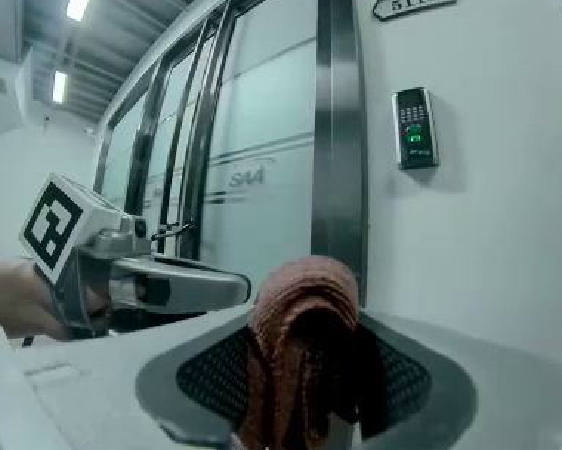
[INFO] depth reading for the spot at (428,116): 14.8 inches.
[INFO] the spot at (280,8) distance to camera: 32.7 inches.
[INFO] the spot at (323,33) depth value: 24.8 inches.
[INFO] the spot at (256,227) camera distance: 30.8 inches.
